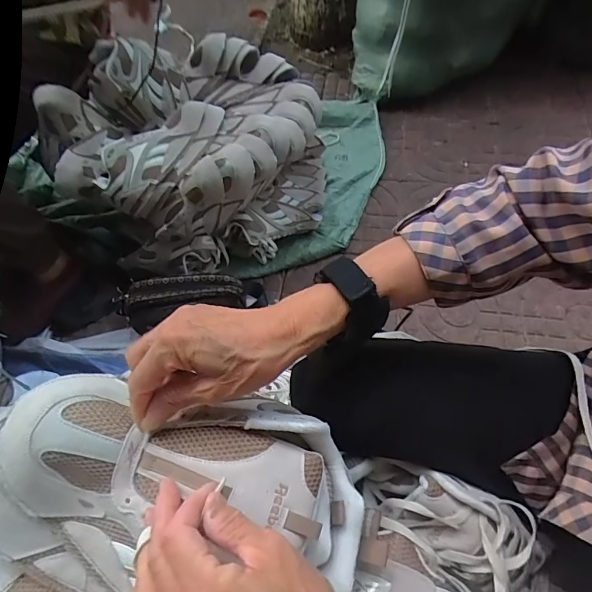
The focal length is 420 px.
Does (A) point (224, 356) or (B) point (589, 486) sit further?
(B) point (589, 486)

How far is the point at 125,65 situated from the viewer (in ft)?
2.431

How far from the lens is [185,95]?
0.793 meters

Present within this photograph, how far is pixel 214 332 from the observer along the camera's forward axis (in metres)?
0.261

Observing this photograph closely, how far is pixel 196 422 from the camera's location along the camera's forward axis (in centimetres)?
29.7

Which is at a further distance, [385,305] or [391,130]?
[391,130]

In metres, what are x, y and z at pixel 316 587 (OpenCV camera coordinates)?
(0.011, 0.155, 0.221)

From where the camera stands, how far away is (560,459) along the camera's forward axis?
328mm

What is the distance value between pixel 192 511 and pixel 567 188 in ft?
0.985

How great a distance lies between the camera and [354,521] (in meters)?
0.306

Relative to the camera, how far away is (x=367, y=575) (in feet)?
1.050

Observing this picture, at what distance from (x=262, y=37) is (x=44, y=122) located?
0.994 metres

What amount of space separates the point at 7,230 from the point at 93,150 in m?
0.207

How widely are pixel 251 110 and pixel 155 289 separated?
0.372m

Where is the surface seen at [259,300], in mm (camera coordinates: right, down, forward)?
(-70, 10, 800)

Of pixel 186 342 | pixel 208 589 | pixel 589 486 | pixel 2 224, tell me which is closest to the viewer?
pixel 208 589

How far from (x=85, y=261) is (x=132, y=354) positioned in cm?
72.2

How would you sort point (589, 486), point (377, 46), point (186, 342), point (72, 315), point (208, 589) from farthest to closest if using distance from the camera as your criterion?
point (377, 46)
point (72, 315)
point (589, 486)
point (186, 342)
point (208, 589)

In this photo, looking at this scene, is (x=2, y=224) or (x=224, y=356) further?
(x=2, y=224)

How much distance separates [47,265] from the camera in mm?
813

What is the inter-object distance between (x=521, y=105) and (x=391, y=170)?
48.5 cm

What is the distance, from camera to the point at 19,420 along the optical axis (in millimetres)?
286

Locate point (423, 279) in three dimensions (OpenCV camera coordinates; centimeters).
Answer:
(8.8, -1.1, 28.6)
